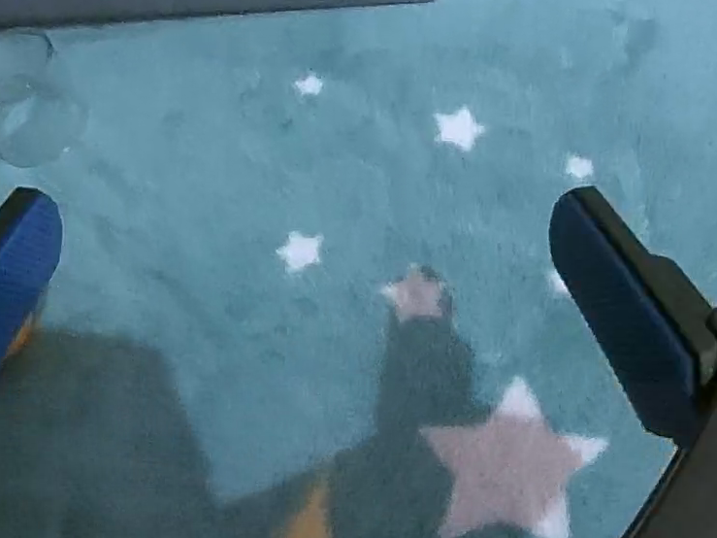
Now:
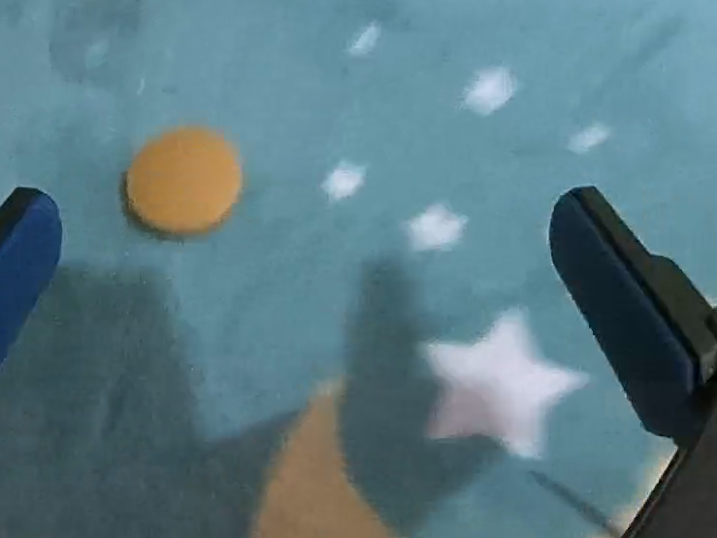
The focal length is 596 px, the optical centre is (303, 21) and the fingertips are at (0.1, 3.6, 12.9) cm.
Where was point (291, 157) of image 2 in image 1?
[240, 231]
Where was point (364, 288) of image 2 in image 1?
[341, 376]
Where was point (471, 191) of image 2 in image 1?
[451, 250]
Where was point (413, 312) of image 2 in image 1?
[402, 396]
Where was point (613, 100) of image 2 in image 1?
[597, 120]
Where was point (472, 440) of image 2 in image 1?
[488, 530]
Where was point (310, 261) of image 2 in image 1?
[274, 351]
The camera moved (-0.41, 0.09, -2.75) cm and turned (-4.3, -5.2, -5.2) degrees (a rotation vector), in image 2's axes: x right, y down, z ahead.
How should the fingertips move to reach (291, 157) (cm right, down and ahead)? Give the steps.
In image 1: (240, 231)
Lens distortion: too large to triangulate
Depth ≈ 20.3 cm
Right of the camera = (x - centre x) × depth / focal length = (291 - 303) × 20.3 / 596 = -0.4 cm
Down from the camera = (y - centre y) × depth / focal length = (157 - 21) × 20.3 / 596 = 4.6 cm
Offset = (right, down, depth) - fingertips = (-0.4, 4.6, 20.3) - (0.1, 3.6, 12.9) = (-0.5, 1.0, 7.4) cm
Between the fingers? no
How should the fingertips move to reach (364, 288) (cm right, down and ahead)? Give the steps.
In image 1: (341, 376)
Lens distortion: too large to triangulate
Depth ≈ 16.5 cm
Right of the camera ≈ 1.8 cm
Down from the camera ≈ 8.0 cm
Offset = (right, down, depth) - fingertips = (1.8, 8.0, 16.5) - (0.1, 3.6, 12.9) = (1.7, 4.4, 3.6) cm
Between the fingers? no
